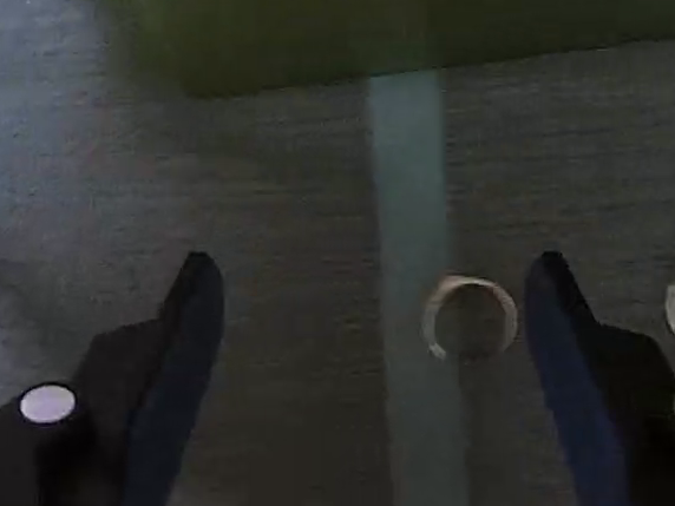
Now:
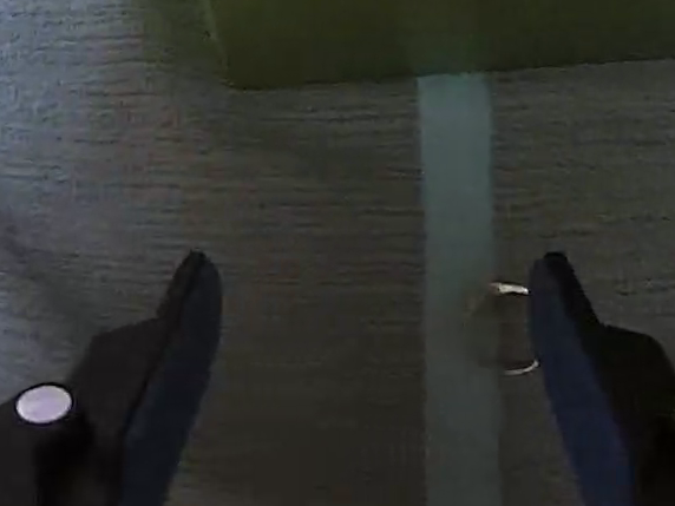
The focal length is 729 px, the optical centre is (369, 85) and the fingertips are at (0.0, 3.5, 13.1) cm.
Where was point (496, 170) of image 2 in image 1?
[449, 166]
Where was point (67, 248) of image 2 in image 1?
[37, 258]
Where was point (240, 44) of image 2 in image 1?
[198, 51]
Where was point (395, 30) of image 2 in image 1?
[346, 31]
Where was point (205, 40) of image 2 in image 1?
[161, 51]
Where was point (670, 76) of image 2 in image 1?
[627, 63]
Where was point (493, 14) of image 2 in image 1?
[443, 11]
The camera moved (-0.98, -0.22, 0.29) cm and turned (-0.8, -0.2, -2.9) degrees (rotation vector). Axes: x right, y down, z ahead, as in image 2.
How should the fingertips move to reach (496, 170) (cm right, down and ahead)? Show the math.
Same point in image 1: (449, 166)
Lens distortion: small
Corrected for the turn = (449, 166) rotated by (0.8, 0.2, 2.9) degrees = (448, 160)
Disparity in x = 448 − 496 = -48 px
Pixels from centre = 448 − 369 = 79 px
Depth = (focal length × move right − pixels from centre × move ahead) / disparity = (729 × (-0.98) − 79 × 0.29) / (-48) = (-714.42 − 22.91) / (-48) = -737.33 / (-48) = 15.4 cm
Right of the camera = (x − centre x) × depth / focal length = (496 − 369) × 15.4 / 729 = 2.7 cm
Down from the camera = (y − centre y) × depth / focal length = (170 − 85) × 15.4 / 729 = 1.8 cm
Offset = (right, down, depth) − fingertips = (2.7, 1.8, 15.4) − (0.0, 3.5, 13.1) = (2.7, -1.7, 2.3) cm
If I closed now, would that point be between the fingertips? no
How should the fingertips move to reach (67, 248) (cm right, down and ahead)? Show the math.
Same point in image 1: (37, 258)
Lens distortion: too large to triangulate
Estimated depth ≈ 13.9 cm
Right of the camera ≈ -6.2 cm
Down from the camera ≈ 3.4 cm
Offset = (right, down, depth) − fingertips = (-6.2, 3.4, 13.9) − (0.0, 3.5, 13.1) = (-6.2, -0.1, 0.8) cm
If I closed now, would that point be between the fingertips? no
